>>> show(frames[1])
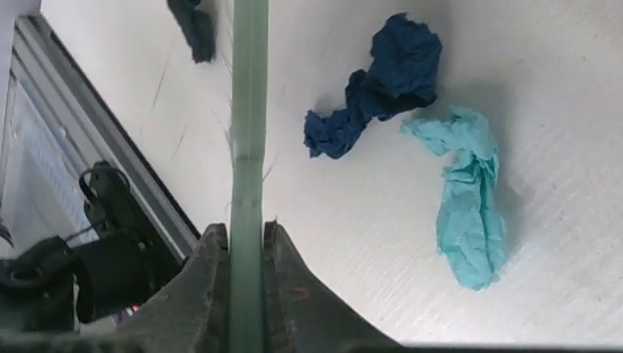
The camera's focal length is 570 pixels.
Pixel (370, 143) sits twenty-nine centimetres from the camera.
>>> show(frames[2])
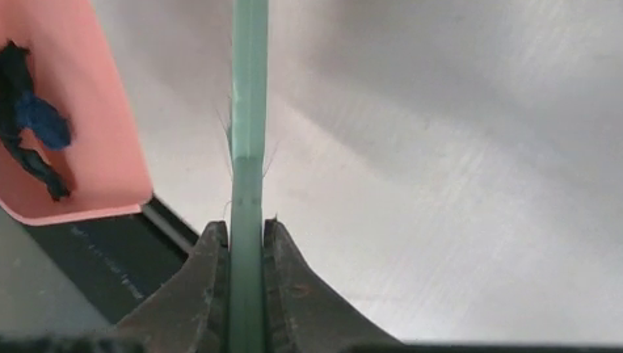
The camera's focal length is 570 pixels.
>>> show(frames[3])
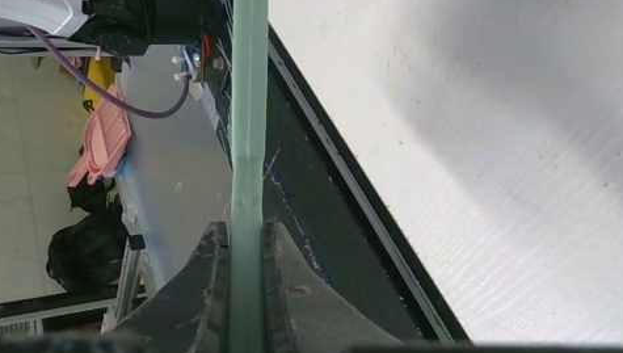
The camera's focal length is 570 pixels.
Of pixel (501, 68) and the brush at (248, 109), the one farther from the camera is pixel (501, 68).
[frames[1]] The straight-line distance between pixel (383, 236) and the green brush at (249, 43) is nineteen centimetres.
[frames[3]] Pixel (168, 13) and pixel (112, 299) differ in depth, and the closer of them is pixel (168, 13).
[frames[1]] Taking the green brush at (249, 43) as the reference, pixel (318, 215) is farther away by twenty centimetres.
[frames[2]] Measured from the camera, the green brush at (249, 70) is thirteen centimetres away.
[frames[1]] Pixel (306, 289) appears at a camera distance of ten centimetres.
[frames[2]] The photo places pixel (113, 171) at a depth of thirty centimetres.
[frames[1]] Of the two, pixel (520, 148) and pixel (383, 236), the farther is pixel (383, 236).
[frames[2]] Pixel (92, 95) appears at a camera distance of twenty-eight centimetres.
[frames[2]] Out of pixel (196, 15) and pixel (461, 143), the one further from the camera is pixel (196, 15).
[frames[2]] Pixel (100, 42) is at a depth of twenty-six centimetres.
